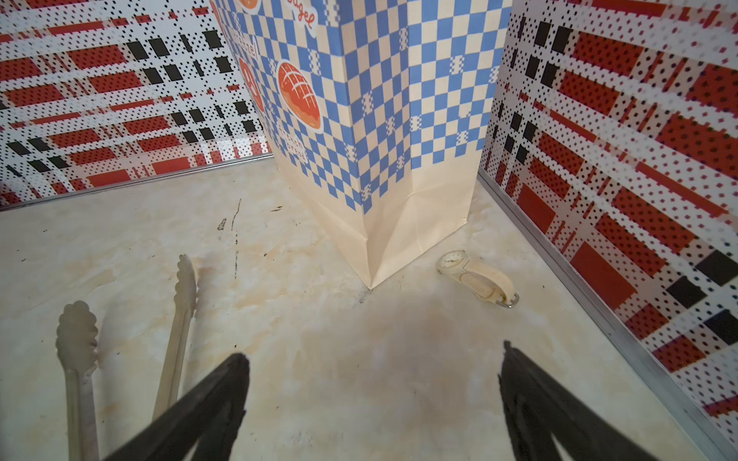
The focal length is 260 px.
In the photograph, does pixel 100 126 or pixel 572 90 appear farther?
pixel 100 126

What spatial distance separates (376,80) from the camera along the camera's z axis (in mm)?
162

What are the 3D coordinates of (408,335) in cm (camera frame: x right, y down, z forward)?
(3.2, 9.6, 24.1)

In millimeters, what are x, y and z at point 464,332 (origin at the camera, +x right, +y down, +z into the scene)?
(83, 93, 239)

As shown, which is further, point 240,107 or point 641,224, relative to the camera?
point 240,107

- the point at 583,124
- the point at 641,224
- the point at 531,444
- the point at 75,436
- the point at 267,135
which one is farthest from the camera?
the point at 267,135

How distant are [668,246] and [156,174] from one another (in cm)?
75.6

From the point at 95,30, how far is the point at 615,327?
0.75m

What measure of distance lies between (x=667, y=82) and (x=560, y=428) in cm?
28.3

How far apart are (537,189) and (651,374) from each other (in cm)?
21.8

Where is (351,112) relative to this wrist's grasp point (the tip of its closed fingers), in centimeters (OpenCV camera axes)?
(-1.2, -11.2, 5.7)

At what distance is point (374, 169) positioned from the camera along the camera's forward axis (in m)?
0.19

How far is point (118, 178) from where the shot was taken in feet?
1.64

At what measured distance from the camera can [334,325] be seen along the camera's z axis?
9.95 inches

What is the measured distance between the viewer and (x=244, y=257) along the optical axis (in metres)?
0.32

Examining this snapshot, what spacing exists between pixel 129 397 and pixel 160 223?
0.23 m

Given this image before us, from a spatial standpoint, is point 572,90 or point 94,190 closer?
point 572,90

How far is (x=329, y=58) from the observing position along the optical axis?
13.7cm

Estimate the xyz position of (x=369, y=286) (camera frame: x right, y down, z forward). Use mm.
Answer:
(-4, 59, 270)

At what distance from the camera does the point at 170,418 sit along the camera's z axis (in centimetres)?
6.6

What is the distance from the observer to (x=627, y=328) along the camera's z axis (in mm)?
275

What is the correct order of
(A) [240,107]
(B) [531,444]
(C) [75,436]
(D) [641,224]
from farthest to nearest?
(A) [240,107] → (D) [641,224] → (C) [75,436] → (B) [531,444]

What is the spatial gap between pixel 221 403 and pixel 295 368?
0.529 ft

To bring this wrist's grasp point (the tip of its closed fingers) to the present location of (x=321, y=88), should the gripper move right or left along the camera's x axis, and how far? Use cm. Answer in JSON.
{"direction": "left", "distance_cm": 3.0}

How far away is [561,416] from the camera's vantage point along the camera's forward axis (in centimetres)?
6.3

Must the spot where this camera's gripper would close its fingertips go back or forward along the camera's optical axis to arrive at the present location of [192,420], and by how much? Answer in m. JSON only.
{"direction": "back", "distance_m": 0.021}

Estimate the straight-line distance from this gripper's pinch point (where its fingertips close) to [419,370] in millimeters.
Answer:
149
